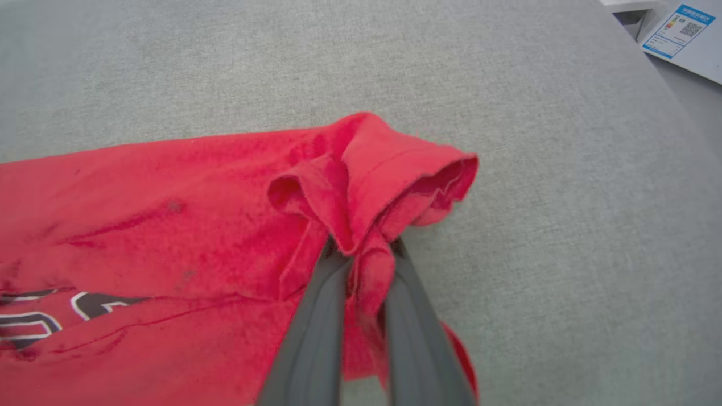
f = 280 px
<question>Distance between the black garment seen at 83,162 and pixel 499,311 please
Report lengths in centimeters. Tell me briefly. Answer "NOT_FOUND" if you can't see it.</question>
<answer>NOT_FOUND</answer>
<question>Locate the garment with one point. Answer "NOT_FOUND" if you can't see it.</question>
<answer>169,214</answer>
